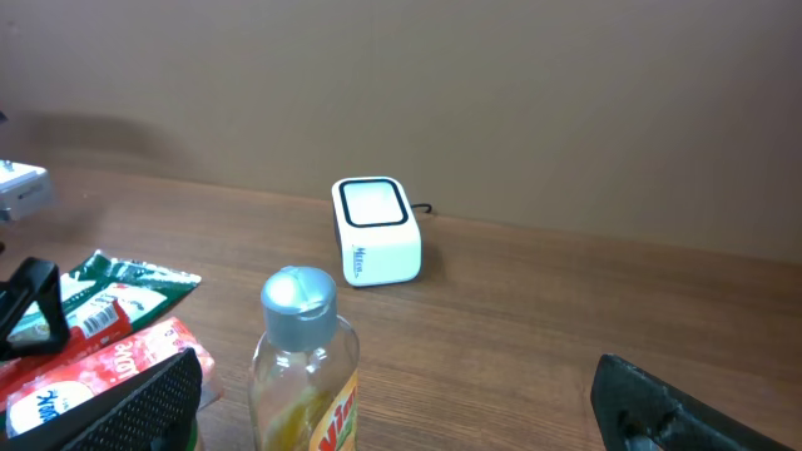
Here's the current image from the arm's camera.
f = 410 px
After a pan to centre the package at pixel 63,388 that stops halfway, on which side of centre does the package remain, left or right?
left
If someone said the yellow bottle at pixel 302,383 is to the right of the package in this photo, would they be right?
yes
